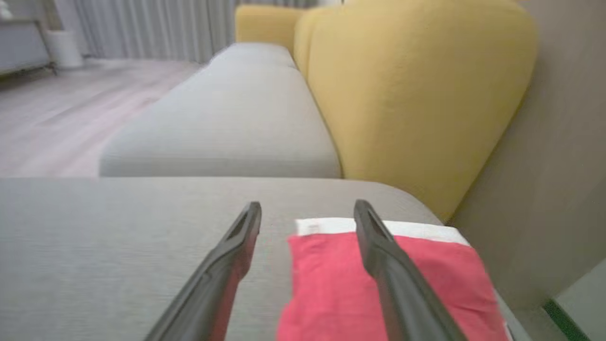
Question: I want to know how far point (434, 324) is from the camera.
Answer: 5.3 centimetres

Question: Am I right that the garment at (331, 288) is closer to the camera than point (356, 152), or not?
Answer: yes

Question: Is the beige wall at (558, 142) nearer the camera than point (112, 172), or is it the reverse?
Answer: the beige wall at (558, 142)

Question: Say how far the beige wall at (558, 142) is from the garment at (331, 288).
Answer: 50.5 centimetres

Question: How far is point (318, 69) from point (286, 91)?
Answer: 24.6 centimetres

